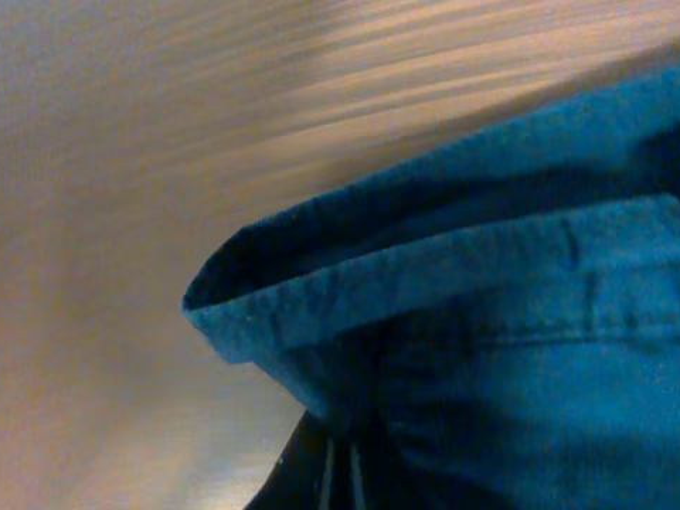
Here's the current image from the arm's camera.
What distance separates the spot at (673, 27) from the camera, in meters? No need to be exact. 0.09 m
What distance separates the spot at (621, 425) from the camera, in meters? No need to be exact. 0.09 m
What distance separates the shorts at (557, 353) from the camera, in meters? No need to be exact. 0.09 m
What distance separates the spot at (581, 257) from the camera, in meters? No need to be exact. 0.09 m
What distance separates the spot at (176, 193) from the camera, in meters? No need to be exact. 0.12 m
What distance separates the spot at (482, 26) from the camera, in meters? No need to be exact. 0.10 m
